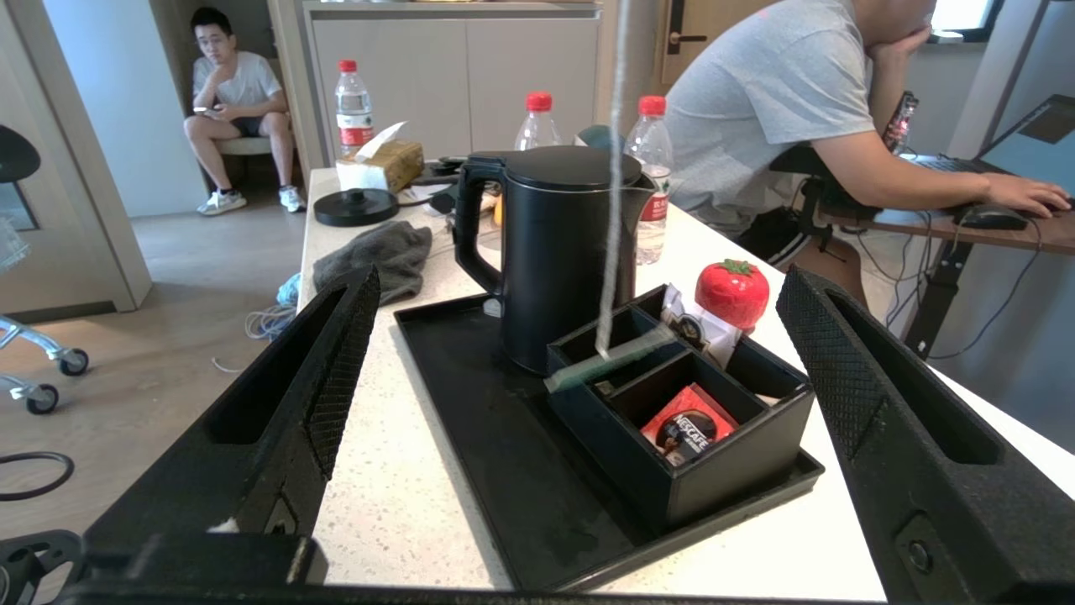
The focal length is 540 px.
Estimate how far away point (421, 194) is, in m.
1.000
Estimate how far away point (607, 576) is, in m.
0.334
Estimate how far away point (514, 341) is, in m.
0.533
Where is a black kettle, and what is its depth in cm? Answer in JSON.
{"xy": [554, 179], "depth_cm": 45.3}
